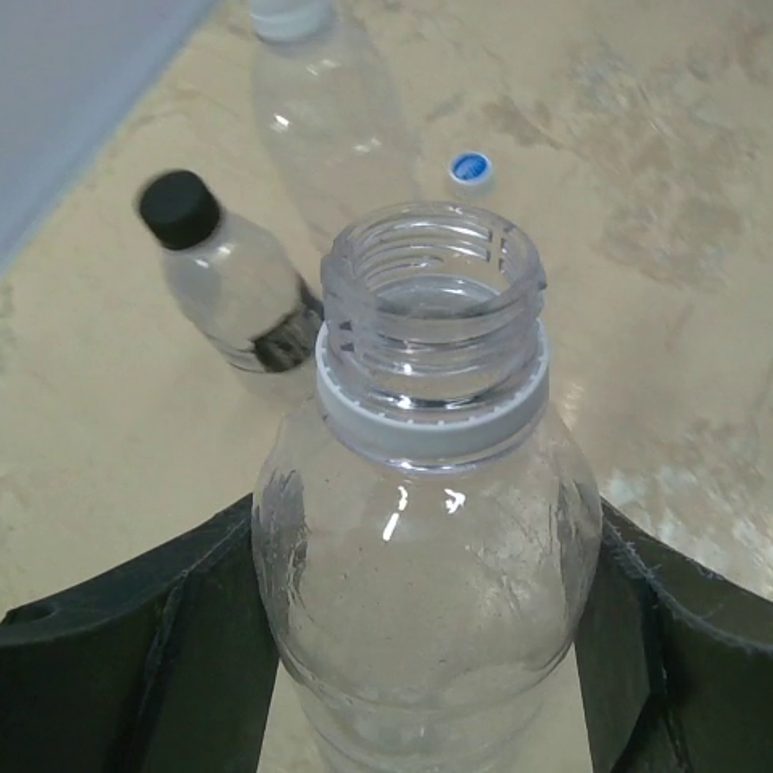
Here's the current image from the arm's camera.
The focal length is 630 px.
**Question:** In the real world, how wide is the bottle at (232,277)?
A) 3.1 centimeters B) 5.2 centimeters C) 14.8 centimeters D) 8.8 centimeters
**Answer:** B

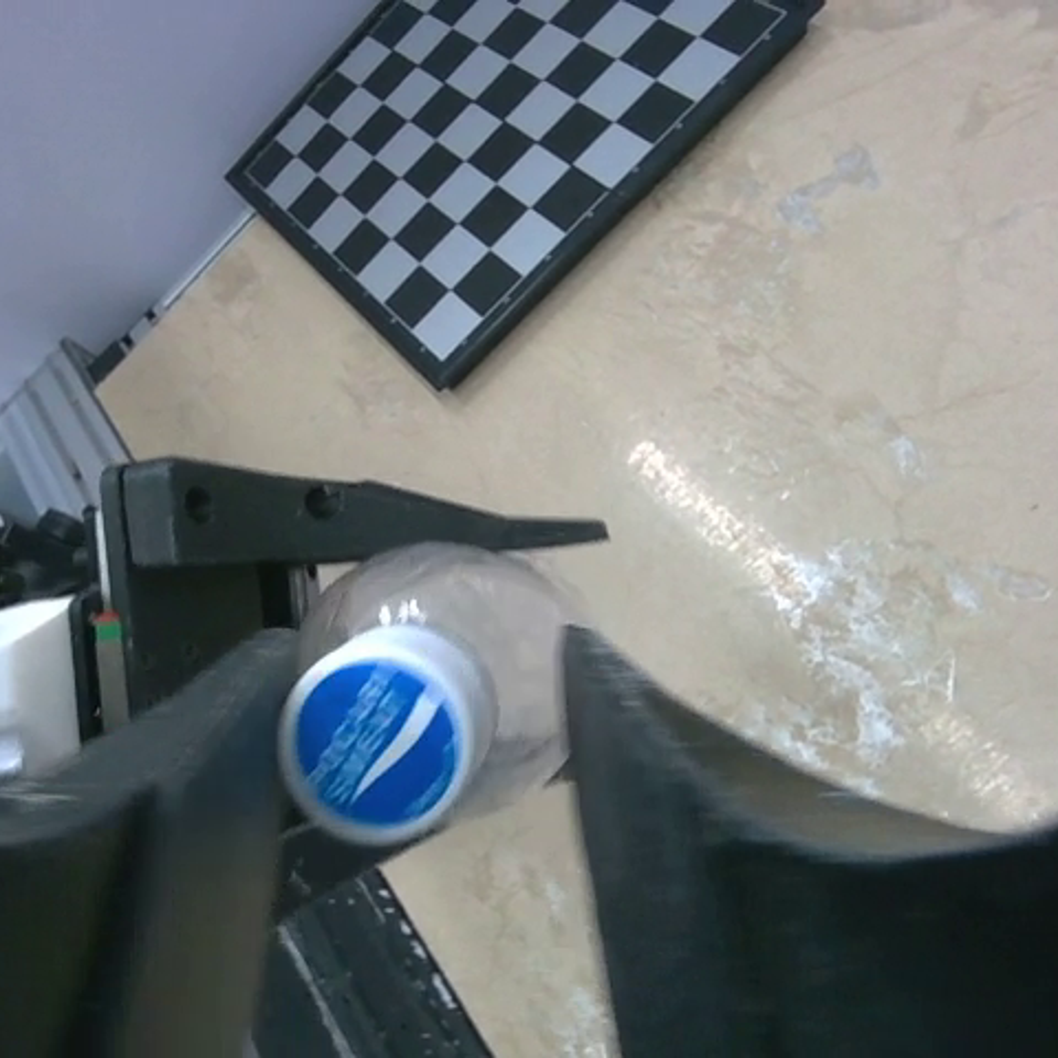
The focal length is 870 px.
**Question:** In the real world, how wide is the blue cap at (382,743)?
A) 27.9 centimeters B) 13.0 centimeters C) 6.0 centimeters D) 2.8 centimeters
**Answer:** D

